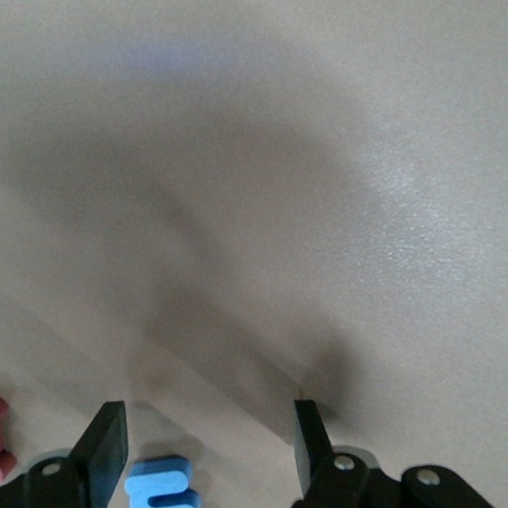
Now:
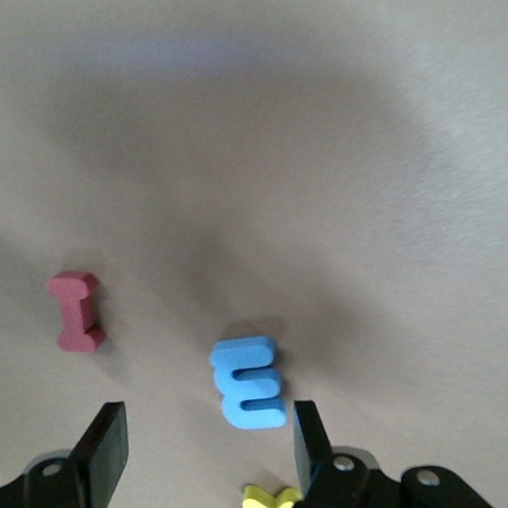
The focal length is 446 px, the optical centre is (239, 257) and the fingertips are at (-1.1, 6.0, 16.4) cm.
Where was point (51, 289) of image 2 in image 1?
out of view
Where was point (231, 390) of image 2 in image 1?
out of view
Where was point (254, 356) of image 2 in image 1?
[170, 481]
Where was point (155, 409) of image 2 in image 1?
out of view
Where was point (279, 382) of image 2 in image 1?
[198, 507]
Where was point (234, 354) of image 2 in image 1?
[150, 481]
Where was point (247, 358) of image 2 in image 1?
[163, 484]
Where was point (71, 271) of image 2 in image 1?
out of view
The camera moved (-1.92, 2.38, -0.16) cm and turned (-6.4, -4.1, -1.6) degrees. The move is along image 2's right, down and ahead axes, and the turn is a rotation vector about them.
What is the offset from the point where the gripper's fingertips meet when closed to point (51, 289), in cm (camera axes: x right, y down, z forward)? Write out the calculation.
Same point in image 1: out of view, so can't triangulate
Depth by eye ≈ 16.9 cm
Right of the camera = (x - centre x) · depth / focal length = (51 - 239) · 16.9 / 446 = -7.1 cm
Down from the camera = (y - centre y) · depth / focal length = (289 - 257) · 16.9 / 446 = 1.2 cm
From the fingertips = (right, down, depth) - fingertips = (-7.1, 1.2, 16.9) - (-1.1, 6.0, 16.4) = (-6.0, -4.8, 0.5) cm
Would closing now pinch that exact spot? no
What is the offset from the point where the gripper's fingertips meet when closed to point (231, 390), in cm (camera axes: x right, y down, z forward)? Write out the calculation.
Same point in image 1: out of view, so can't triangulate
Depth by eye ≈ 16.8 cm
Right of the camera = (x - centre x) · depth / focal length = (231 - 239) · 16.8 / 446 = -0.3 cm
Down from the camera = (y - centre y) · depth / focal length = (390 - 257) · 16.8 / 446 = 5.0 cm
From the fingertips = (right, down, depth) - fingertips = (-0.3, 5.0, 16.8) - (-1.1, 6.0, 16.4) = (0.8, -1.0, 0.4) cm
Would closing now pinch that exact spot? maybe
